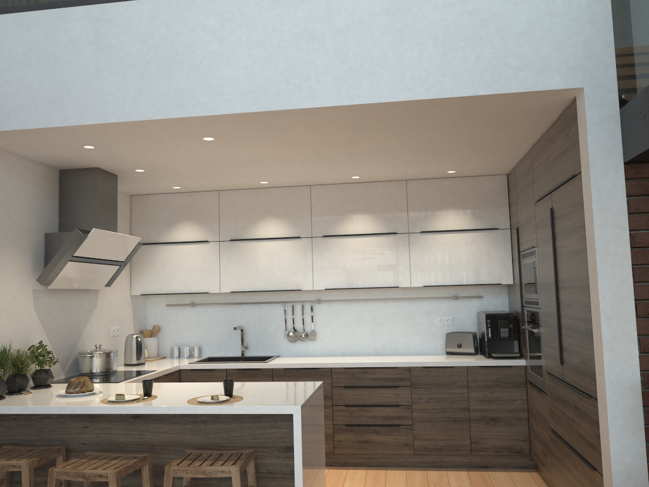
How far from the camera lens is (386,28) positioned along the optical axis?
9.73ft

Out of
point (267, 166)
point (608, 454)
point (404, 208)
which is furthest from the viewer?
point (404, 208)

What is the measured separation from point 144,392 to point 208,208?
7.54ft

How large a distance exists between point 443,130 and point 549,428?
2112mm

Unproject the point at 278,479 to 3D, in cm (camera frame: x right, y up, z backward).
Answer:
(-25, -129, -306)

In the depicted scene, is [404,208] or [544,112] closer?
[544,112]

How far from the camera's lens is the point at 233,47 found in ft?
10.1

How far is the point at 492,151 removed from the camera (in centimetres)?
403

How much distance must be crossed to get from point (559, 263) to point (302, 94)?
181 cm

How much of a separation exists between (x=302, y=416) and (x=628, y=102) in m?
2.26

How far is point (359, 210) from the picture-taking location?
500cm

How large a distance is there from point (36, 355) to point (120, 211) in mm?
1770

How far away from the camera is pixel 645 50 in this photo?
255cm

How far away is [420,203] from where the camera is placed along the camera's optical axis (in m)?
4.94

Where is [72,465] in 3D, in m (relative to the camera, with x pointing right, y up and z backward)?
(-1.27, -1.11, -2.82)

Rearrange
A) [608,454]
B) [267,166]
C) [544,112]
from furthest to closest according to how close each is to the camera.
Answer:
[267,166]
[544,112]
[608,454]

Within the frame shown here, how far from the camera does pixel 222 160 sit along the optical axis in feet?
13.3

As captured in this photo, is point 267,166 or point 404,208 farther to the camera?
point 404,208

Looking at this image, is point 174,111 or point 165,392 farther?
point 165,392

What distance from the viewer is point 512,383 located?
4.45 metres

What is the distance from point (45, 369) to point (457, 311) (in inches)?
133

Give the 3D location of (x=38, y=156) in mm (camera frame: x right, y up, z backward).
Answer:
(-1951, 590, -3832)

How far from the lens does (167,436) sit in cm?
317
